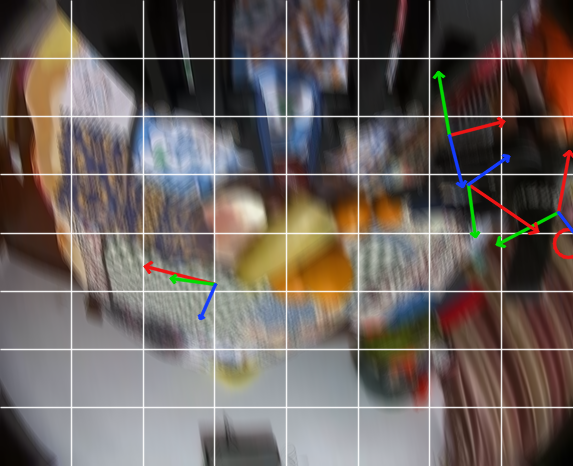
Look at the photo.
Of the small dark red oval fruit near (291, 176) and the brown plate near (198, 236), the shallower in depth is the small dark red oval fruit.
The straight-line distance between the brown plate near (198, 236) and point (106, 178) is 121 mm.
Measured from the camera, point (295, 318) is 414 mm away.
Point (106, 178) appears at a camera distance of 161 mm.
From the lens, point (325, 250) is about 233 mm away.
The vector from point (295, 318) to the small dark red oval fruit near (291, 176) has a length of 357 mm.
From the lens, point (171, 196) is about 182 mm away.
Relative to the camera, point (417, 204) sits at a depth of 207 mm.
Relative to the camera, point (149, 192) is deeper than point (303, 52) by 58 mm.
